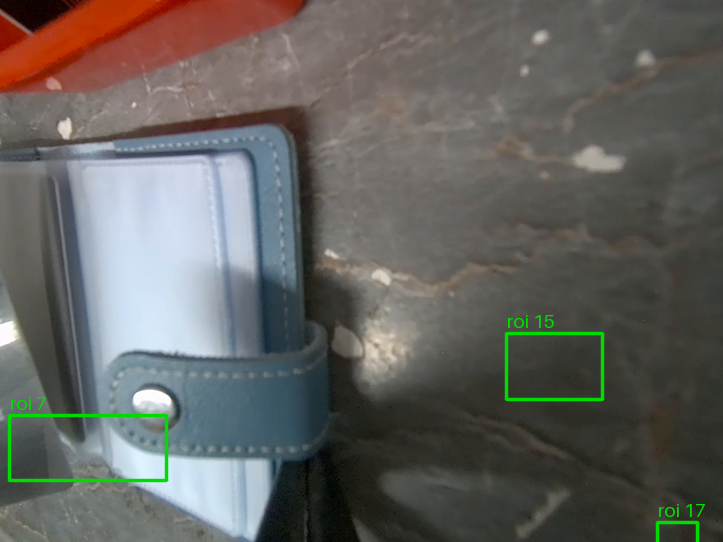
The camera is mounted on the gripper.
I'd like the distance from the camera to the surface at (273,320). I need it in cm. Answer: 8.9
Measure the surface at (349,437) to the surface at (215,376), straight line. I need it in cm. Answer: 3.7
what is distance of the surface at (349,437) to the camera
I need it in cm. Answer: 9.5
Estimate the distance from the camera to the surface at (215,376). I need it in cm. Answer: 7.4
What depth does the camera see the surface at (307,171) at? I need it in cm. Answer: 8.5
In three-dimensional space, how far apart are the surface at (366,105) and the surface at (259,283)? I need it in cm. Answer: 4.2
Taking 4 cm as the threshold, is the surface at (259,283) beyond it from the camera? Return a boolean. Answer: true
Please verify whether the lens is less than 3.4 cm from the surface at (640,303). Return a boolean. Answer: false
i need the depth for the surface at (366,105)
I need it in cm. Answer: 7.7
